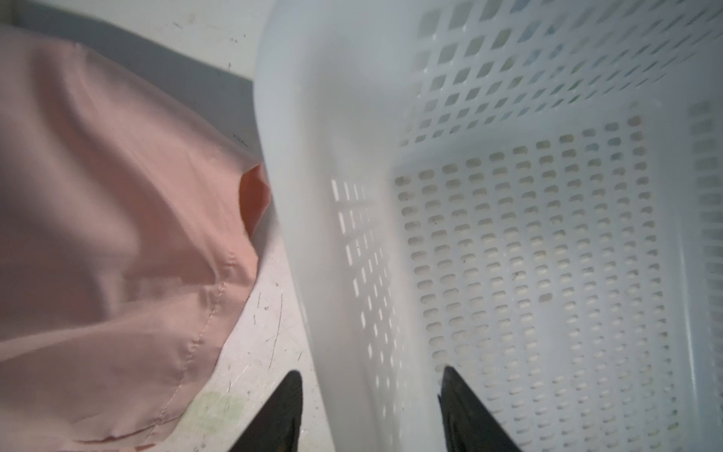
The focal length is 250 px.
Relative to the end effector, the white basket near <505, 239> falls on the right.
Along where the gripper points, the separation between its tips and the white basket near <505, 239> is 0.090 m.
